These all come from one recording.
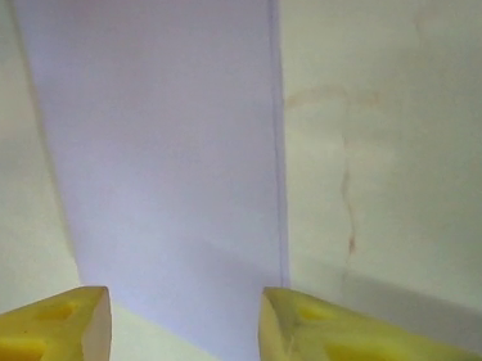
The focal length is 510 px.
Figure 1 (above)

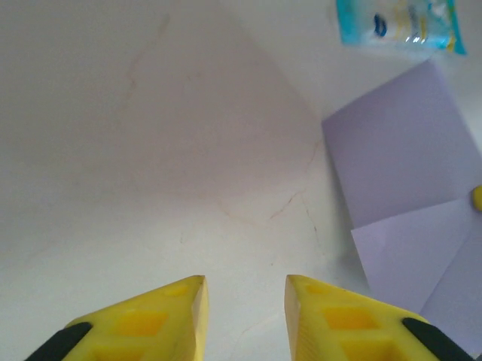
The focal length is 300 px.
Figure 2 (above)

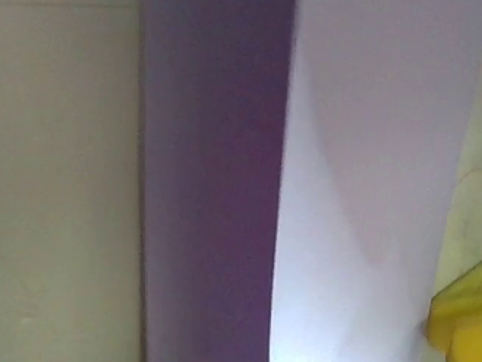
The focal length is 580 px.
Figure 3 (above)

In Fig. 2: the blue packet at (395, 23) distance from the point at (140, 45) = 0.27 m.
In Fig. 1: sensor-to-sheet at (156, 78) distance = 0.13 m.
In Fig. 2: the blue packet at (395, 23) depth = 0.32 m.
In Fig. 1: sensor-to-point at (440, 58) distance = 0.09 m.
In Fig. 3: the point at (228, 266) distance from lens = 0.08 m.
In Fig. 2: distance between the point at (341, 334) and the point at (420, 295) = 0.19 m.
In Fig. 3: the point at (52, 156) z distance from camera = 0.08 m.
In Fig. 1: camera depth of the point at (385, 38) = 0.09 m.
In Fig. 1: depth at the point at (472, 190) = 0.10 m.
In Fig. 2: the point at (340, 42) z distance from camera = 0.30 m.
